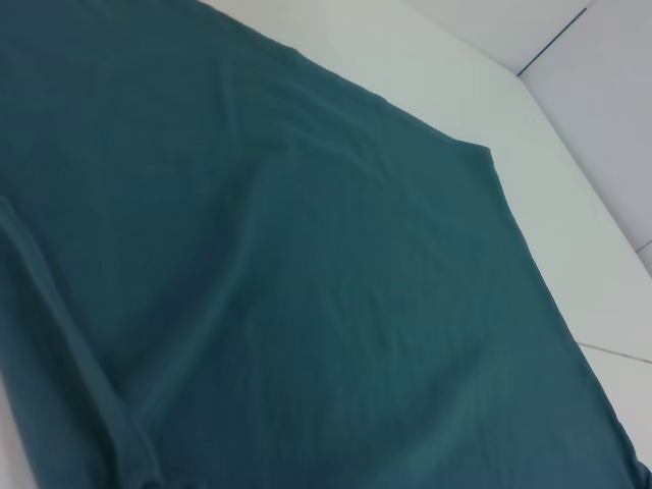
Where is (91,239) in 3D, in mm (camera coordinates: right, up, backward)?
(-109, 4, -298)

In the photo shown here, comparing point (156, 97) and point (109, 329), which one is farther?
point (156, 97)

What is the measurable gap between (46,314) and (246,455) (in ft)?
0.34

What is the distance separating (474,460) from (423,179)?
10.99 inches

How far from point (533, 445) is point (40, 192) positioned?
0.34 metres

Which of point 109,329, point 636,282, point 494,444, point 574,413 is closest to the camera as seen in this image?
point 109,329

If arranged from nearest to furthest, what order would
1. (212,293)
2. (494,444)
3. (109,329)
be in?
(109,329) < (212,293) < (494,444)

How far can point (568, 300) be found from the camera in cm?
61.8

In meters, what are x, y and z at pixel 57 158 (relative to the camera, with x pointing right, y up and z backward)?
(-0.133, 0.046, -0.318)

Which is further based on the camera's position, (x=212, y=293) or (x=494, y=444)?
(x=494, y=444)

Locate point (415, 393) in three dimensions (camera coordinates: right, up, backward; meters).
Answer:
(0.058, -0.087, -0.374)

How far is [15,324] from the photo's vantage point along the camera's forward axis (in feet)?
0.81

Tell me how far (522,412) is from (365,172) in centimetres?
21.9

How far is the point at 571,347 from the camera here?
533 millimetres

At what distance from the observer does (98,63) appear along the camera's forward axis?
38.8 centimetres

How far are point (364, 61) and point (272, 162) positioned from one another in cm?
29.4

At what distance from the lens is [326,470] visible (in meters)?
0.30

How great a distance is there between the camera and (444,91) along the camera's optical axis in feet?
2.58

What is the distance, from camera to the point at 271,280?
1.175 feet

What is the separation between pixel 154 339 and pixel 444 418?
0.19 m

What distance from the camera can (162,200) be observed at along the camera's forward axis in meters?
0.35

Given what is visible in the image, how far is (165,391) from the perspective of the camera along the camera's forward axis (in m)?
0.27

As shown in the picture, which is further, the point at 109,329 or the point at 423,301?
the point at 423,301
